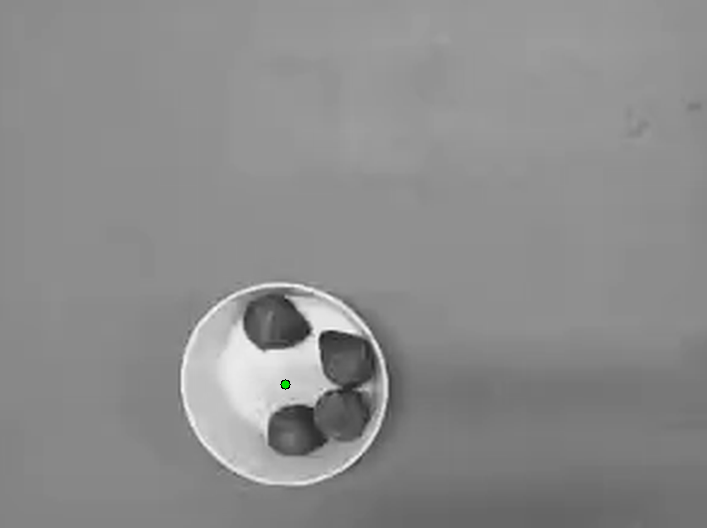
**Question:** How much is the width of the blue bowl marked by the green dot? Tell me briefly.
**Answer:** That'd be about 12.1 cm.

